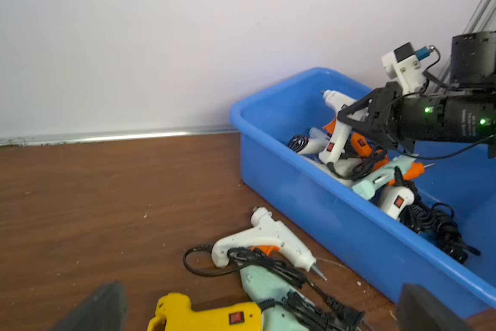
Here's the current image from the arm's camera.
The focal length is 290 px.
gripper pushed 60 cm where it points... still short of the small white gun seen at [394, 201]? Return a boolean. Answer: False
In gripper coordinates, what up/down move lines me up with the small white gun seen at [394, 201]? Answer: You'd move 17.3 cm down.
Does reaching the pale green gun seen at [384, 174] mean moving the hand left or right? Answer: The pale green gun seen at [384, 174]? right.
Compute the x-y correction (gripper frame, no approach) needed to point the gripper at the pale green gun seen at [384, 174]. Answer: Go 18.9 cm to the right and 16.2 cm down.
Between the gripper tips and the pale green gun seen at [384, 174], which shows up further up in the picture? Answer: The pale green gun seen at [384, 174] is further up in the picture.
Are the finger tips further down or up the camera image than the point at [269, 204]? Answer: In the camera image, the finger tips appear further down.
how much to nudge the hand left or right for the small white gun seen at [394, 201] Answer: Just about 18.8 cm to the right.
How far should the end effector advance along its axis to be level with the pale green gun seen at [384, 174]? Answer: About 28.3 cm along the axis.
